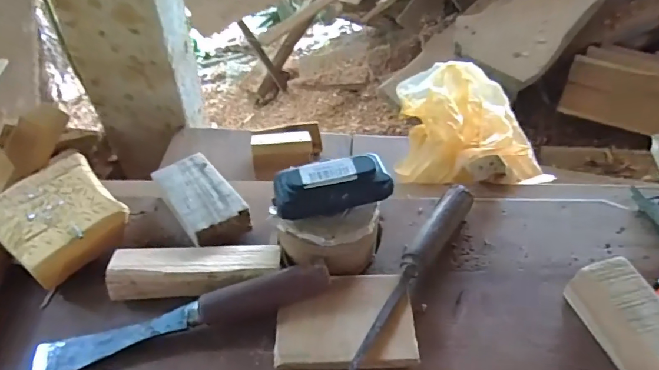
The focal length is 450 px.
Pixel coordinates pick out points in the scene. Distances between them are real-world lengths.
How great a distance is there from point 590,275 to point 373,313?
0.647 feet

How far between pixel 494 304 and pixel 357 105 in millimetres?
1670

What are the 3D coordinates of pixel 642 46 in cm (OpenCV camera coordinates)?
(130.3, -57.6, 187.3)

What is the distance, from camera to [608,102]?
1.55m

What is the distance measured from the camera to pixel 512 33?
1.59 metres

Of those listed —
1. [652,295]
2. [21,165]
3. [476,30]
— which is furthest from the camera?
[476,30]

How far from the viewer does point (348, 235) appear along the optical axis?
403 millimetres

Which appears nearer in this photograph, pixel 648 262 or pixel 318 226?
pixel 318 226

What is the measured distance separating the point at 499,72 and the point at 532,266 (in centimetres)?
120.6

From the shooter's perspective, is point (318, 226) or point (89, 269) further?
point (89, 269)

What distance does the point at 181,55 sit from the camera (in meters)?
0.72

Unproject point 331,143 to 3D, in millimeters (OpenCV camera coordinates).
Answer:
(3, -69, 738)

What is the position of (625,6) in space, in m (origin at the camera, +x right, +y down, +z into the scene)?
(1.191, -0.717, 1.808)

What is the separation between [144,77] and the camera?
2.307 ft

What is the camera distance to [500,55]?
154.3 cm

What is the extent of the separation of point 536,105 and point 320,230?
5.659 ft

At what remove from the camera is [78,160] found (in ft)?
1.70

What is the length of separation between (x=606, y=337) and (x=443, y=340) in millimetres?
140

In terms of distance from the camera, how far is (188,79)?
752 millimetres

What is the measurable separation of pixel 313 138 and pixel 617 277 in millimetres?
404

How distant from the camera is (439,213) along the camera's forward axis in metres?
0.47

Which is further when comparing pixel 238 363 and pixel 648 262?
pixel 648 262

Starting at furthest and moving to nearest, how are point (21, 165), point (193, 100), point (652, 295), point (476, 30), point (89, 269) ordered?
1. point (476, 30)
2. point (193, 100)
3. point (21, 165)
4. point (89, 269)
5. point (652, 295)
